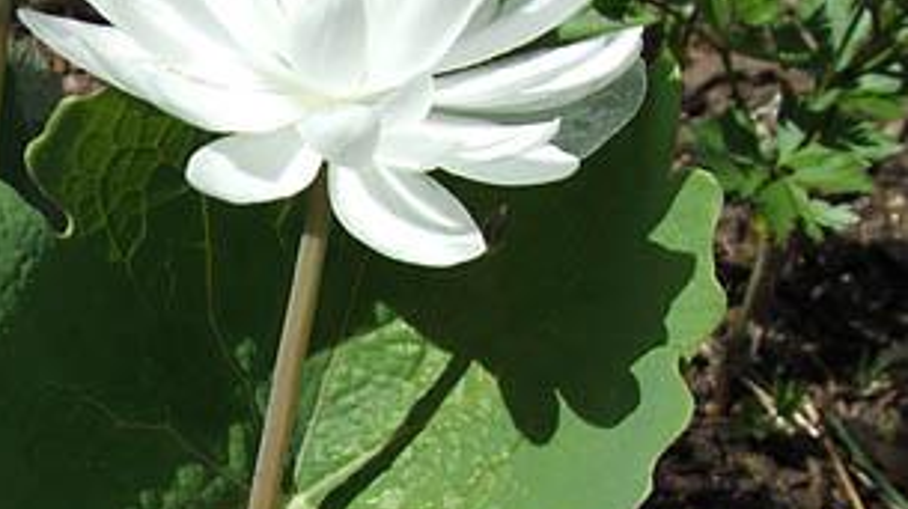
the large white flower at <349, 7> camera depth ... 27.4 centimeters
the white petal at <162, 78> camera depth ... 28.2 centimeters
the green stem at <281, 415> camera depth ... 30.8 centimeters
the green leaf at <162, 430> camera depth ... 32.2 centimeters
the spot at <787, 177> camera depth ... 39.0 centimeters
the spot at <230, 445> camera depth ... 32.7 centimeters
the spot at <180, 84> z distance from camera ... 28.3 centimeters
